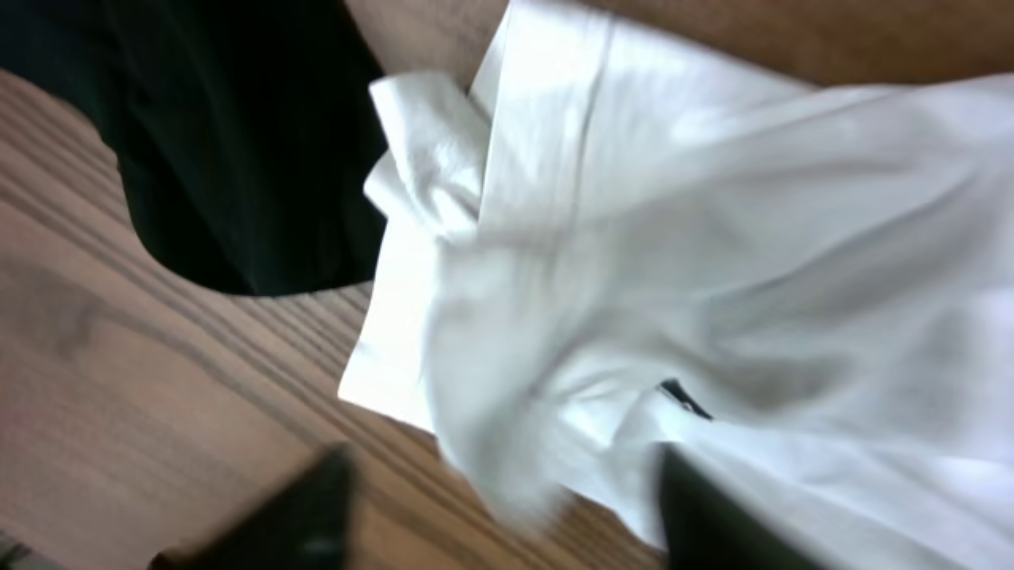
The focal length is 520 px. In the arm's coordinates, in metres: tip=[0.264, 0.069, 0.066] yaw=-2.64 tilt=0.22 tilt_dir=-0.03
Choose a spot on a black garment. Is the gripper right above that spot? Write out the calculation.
Black garment: pixel (216, 84)
Spot straight below the gripper: (545, 329)
Offset right in the image ≈ -0.082 m
Offset up in the image ≈ 0.068 m
Image right, in the arm's axes = (cos(yaw), sin(yaw)) = (cos(-2.64), sin(-2.64)) = (-0.877, -0.481)
Image up, in the arm's axes = (-sin(yaw), cos(yaw)) = (0.481, -0.877)
Move = offset right × image right + offset up × image up = -0.082 × (-0.877, -0.481) + 0.068 × (0.481, -0.877) = (0.105, -0.020) m
New position = tip + move = (0.264, 0.069) + (0.105, -0.020) = (0.369, 0.049) m
Length of the move = √(0.105² + (-0.020)²) = 0.107 m
Lined up (within 0.02 m)? 0.107 ≥ 0.02, so no
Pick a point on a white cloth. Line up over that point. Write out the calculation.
White cloth: pixel (705, 224)
Spot straight below the gripper: (545, 329)
Offset right in the image ≈ 0.042 m
Offset up in the image ≈ 0.034 m
Image right, in the arm's axes = (cos(yaw), sin(yaw)) = (cos(-2.64), sin(-2.64)) = (-0.877, -0.481)
Image up, in the arm's axes = (-sin(yaw), cos(yaw)) = (0.481, -0.877)
Move = offset right × image right + offset up × image up = 0.042 × (-0.877, -0.481) + 0.034 × (0.481, -0.877) = (-0.020, -0.050) m
New position = tip + move = (0.264, 0.069) + (-0.020, -0.050) = (0.244, 0.019) m
Length of the move = √((-0.020)² + (-0.050)²) = 0.054 m
Lined up before moving (within 0.02 m)? 0.054 ≥ 0.02, so no
